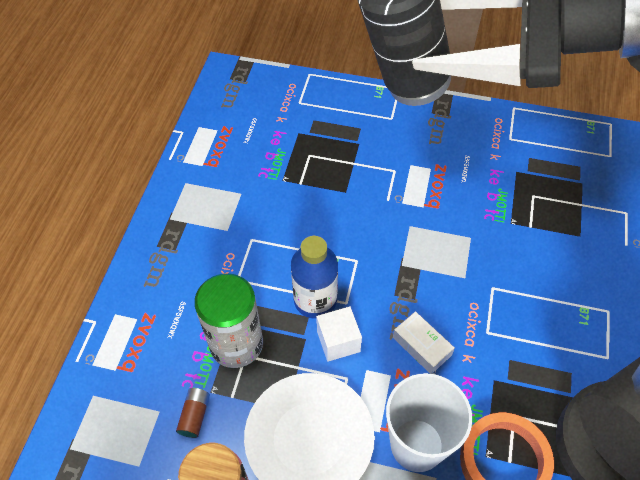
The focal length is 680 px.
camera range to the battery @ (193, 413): 77.0 centimetres
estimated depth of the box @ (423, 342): 81.6 centimetres
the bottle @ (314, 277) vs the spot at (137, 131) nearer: The bottle @ (314, 277)
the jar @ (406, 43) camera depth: 68.8 centimetres
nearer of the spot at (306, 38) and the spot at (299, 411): The spot at (299, 411)
